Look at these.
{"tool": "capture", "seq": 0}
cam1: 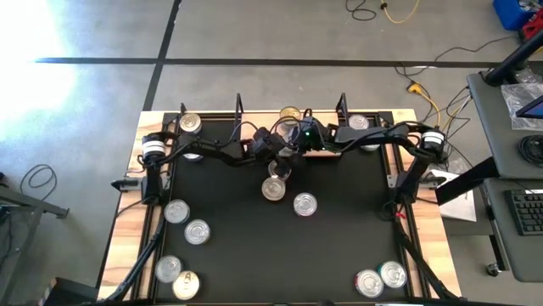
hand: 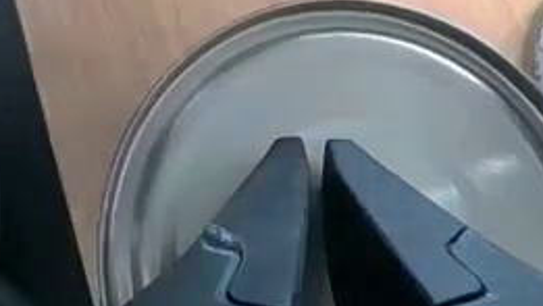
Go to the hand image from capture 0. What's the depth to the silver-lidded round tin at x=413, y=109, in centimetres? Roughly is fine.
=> 12 centimeters
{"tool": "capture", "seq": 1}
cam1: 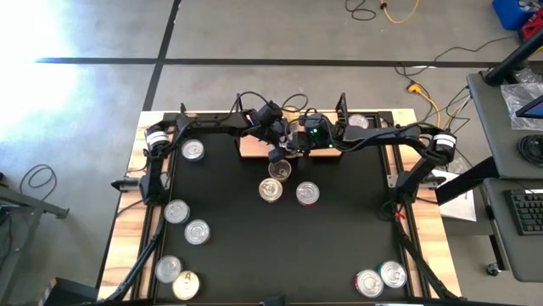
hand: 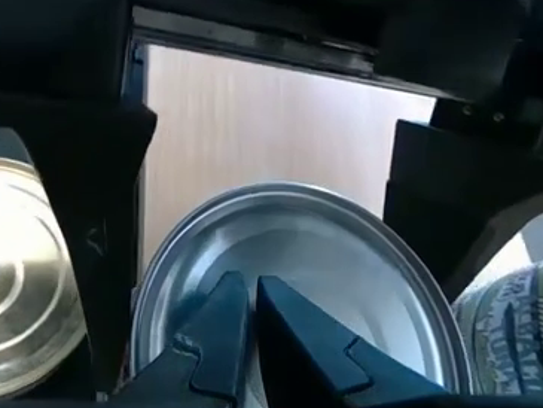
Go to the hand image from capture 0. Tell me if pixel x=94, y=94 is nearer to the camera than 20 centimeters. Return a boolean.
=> True
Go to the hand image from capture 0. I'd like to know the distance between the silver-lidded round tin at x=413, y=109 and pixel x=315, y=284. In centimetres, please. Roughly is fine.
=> 4 centimeters
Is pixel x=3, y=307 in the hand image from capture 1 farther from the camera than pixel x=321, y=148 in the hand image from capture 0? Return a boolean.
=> True
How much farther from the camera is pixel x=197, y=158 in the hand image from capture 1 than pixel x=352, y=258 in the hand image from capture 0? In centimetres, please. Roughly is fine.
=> 10 centimeters
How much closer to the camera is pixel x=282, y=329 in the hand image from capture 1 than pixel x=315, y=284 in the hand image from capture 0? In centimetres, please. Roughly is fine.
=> 2 centimeters
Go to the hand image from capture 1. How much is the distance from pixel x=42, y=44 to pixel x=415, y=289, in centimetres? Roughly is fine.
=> 10 centimeters
